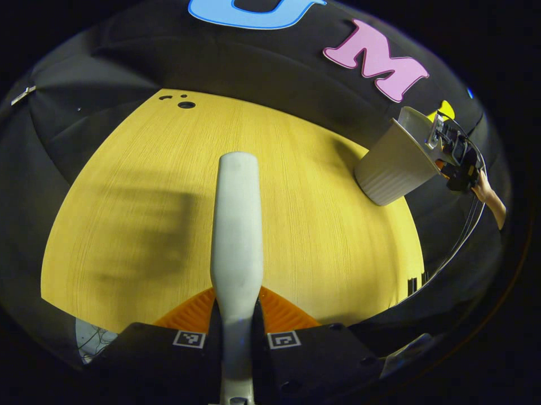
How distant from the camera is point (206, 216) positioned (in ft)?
0.93

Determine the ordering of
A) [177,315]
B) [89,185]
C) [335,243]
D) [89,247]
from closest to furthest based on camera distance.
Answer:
[177,315], [89,247], [89,185], [335,243]

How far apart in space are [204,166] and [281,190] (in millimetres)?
171

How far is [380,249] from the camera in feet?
1.42

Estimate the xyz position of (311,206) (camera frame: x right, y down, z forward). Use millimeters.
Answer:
(93, 9, 399)

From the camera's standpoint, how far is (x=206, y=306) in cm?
9.7

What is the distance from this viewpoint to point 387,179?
1.496 ft

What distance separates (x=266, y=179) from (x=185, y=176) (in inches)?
6.63

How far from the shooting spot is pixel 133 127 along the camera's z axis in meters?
0.32

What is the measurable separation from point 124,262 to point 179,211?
5.19 inches

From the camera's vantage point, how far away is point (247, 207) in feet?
0.41

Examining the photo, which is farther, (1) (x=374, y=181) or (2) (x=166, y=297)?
(1) (x=374, y=181)

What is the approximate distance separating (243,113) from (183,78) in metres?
0.27

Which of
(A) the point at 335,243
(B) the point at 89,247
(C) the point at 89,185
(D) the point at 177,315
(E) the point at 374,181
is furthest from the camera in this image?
(E) the point at 374,181

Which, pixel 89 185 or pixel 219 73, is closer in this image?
pixel 89 185

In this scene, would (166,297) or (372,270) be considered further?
(372,270)

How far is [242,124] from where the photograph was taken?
476mm

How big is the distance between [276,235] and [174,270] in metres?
0.19

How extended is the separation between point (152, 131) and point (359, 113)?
0.72m

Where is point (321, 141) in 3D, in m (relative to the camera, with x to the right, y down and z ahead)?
(0.196, -0.251, 0.614)

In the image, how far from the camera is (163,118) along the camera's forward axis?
1.219 feet

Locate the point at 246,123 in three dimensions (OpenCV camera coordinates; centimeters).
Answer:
(-6.1, -26.8, 48.8)

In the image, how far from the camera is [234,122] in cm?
46.6
